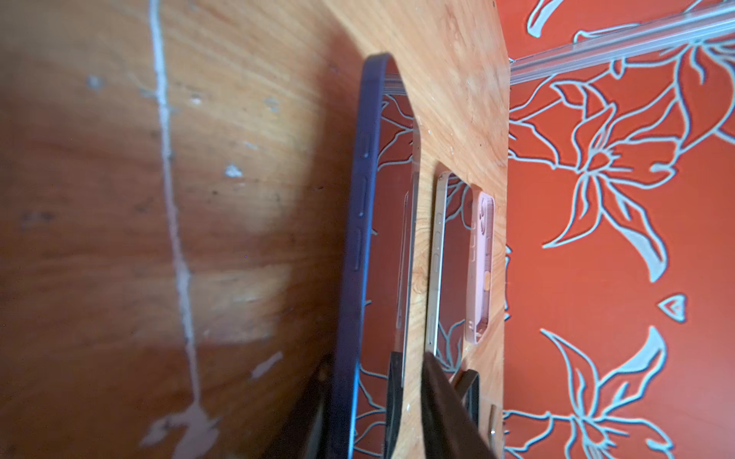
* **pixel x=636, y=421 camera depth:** 458 mm
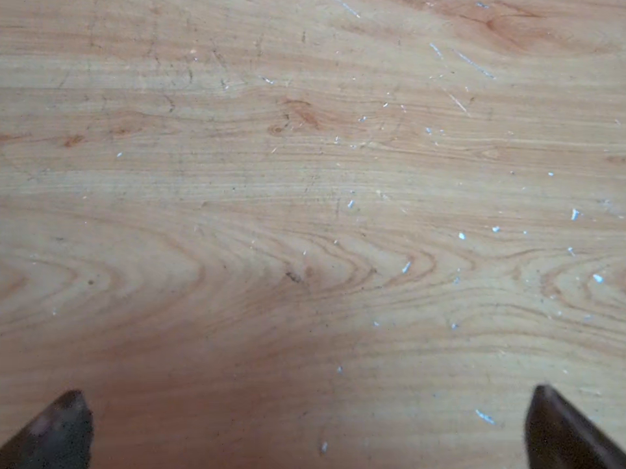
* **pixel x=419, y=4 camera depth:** 291 mm
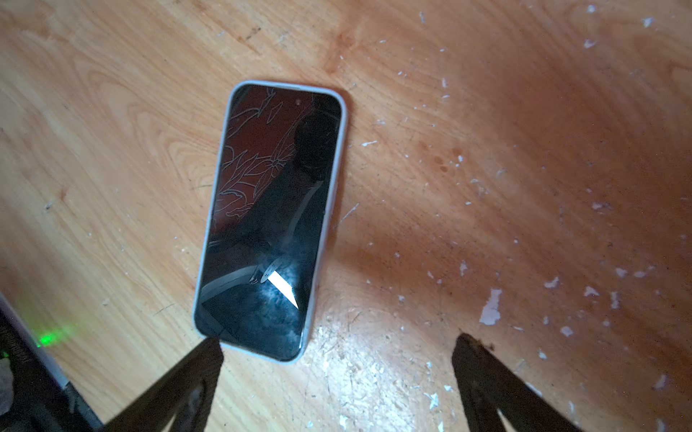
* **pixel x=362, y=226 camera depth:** 145 mm
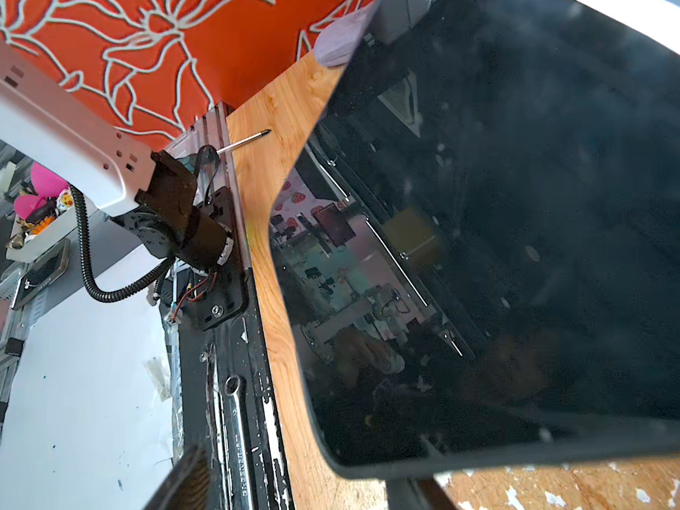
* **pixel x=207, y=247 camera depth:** 438 mm
